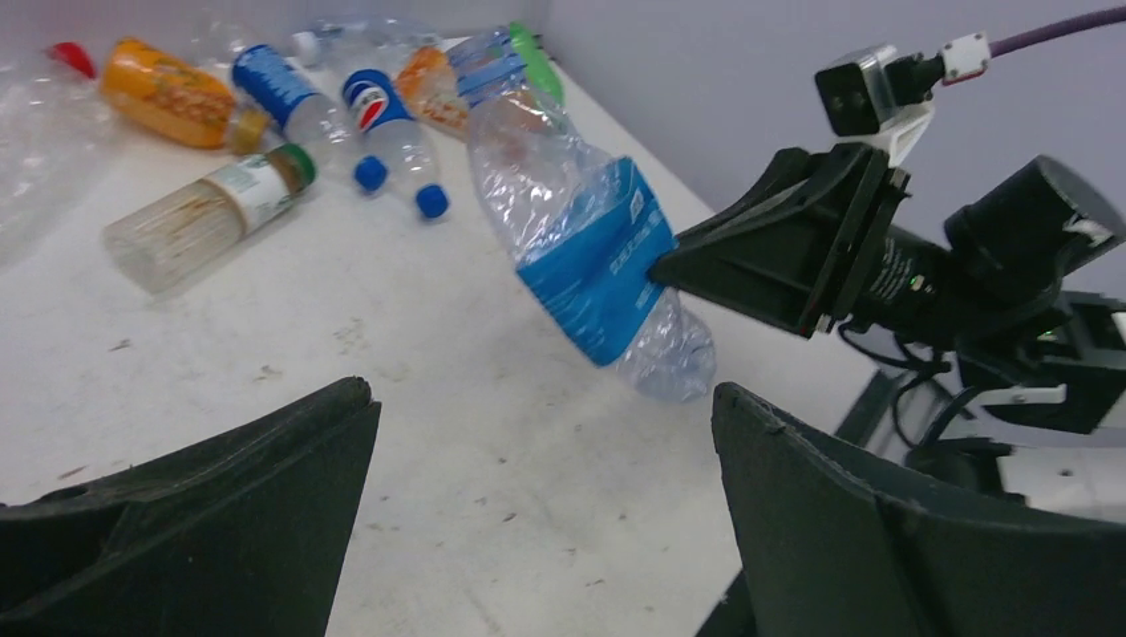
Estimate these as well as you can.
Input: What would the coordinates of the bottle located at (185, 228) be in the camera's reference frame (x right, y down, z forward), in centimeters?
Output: (-27.2, -7.0, 41.3)
